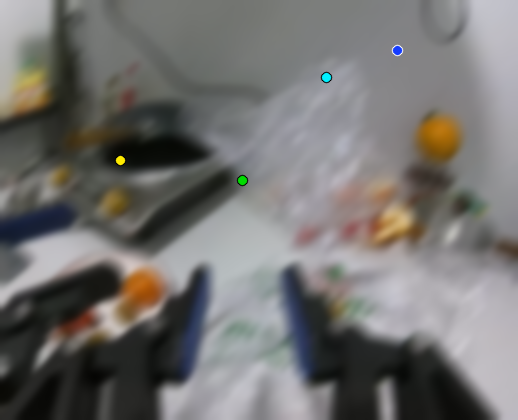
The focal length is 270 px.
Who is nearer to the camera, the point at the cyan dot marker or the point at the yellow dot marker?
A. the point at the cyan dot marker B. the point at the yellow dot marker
A.
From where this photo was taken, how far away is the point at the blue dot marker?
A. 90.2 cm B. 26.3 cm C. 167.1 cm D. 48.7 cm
D.
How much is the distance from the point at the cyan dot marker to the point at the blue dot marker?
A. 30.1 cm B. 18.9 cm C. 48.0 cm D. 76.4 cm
A.
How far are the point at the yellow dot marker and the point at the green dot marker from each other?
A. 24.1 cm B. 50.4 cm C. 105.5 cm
A.
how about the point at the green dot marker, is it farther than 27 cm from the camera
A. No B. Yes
B.
